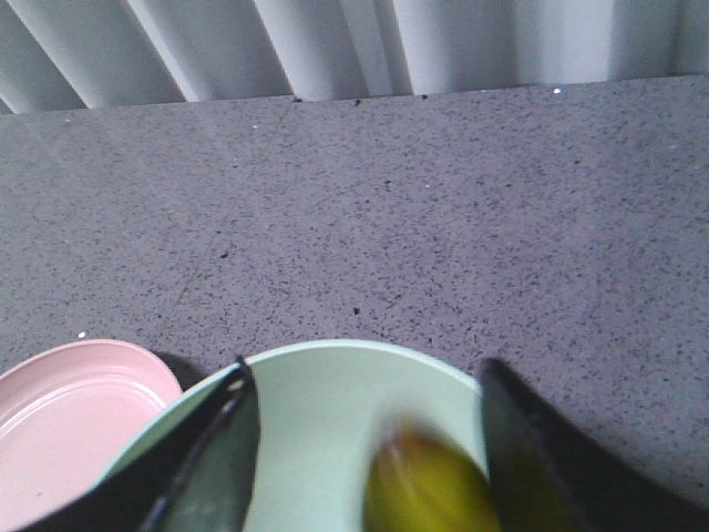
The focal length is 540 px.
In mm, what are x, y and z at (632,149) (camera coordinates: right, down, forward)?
(186, -72, 373)

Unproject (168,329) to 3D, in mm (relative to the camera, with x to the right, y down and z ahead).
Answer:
(-134, 53, 385)

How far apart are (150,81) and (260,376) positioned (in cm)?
50.1

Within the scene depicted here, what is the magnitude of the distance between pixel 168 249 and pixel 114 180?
14.7cm

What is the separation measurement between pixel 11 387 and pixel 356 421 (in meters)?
0.259

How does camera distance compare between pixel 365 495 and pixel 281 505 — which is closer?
pixel 365 495

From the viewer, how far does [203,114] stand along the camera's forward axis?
0.574 metres

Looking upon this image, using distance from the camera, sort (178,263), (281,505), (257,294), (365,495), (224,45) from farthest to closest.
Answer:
(224,45) → (178,263) → (257,294) → (281,505) → (365,495)

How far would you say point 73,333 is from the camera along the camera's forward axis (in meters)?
0.411

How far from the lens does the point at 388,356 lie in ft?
0.688

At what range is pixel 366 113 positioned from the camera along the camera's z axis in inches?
19.38

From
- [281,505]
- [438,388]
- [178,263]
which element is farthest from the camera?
[178,263]

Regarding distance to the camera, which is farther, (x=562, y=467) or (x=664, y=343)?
(x=664, y=343)

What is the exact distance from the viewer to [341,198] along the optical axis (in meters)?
0.424

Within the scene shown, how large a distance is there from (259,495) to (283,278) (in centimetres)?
16.7

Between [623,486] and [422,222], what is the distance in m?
0.318

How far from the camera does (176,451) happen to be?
81 mm

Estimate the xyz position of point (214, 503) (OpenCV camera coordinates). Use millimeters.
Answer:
(-22, 38, 84)

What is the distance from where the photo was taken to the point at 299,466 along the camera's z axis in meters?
0.247

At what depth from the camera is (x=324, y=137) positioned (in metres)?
0.485

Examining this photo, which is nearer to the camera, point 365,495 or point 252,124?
point 365,495

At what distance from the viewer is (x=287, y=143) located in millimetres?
496

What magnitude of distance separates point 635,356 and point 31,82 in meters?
0.715
